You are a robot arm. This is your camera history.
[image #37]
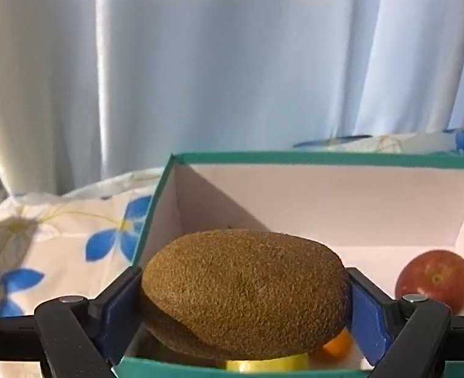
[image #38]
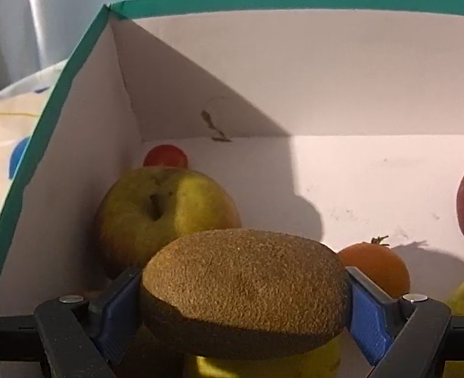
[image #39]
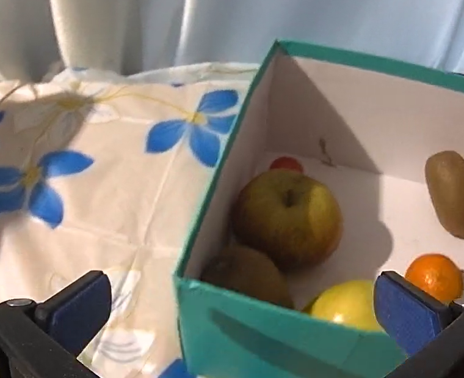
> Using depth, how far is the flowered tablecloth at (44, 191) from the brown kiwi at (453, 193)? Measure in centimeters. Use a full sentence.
The distance separating the flowered tablecloth at (44, 191) and the brown kiwi at (453, 193) is roughly 31.3 cm.
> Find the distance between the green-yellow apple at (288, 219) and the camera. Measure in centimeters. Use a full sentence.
The distance between the lens and the green-yellow apple at (288, 219) is 26.3 cm.
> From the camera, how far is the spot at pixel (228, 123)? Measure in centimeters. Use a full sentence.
The image puts the spot at pixel (228, 123) at a depth of 39.9 cm.
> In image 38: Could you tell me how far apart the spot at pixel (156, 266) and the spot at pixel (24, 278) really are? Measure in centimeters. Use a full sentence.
Taking depth into account, the spot at pixel (156, 266) and the spot at pixel (24, 278) are 5.4 cm apart.
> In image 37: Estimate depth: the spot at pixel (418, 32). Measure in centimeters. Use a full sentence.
The scene depth at the spot at pixel (418, 32) is 52.1 cm.
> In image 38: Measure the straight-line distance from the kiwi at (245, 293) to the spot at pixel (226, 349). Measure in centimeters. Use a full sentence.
Measured in 3D, the distance from the kiwi at (245, 293) to the spot at pixel (226, 349) is 1.7 cm.
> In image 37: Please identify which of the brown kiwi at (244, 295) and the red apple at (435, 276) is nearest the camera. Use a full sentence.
Weighing the brown kiwi at (244, 295) against the red apple at (435, 276) for camera distance, the nearer is the brown kiwi.
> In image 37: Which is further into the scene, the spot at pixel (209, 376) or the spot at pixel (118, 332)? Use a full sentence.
Given the spot at pixel (209, 376) and the spot at pixel (118, 332), the farther one from the lens is the spot at pixel (209, 376).
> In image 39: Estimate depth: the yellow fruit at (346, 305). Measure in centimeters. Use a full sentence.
From the lens, the yellow fruit at (346, 305) is about 22.3 cm away.
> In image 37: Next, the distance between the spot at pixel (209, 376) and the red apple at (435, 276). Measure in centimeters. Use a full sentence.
The direct distance between the spot at pixel (209, 376) and the red apple at (435, 276) works out to 20.6 cm.
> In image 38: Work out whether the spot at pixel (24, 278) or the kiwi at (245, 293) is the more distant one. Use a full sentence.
In terms of distance to the camera, between the spot at pixel (24, 278) and the kiwi at (245, 293) the larger belongs to the spot at pixel (24, 278).
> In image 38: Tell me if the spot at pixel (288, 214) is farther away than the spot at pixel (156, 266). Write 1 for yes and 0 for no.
1
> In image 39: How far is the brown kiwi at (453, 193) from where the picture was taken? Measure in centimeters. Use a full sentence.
The scene depth at the brown kiwi at (453, 193) is 30.7 cm.
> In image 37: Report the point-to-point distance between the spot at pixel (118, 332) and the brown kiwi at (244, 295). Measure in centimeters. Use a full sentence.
A string stretched from the spot at pixel (118, 332) to the brown kiwi at (244, 295) would measure 3.4 cm.
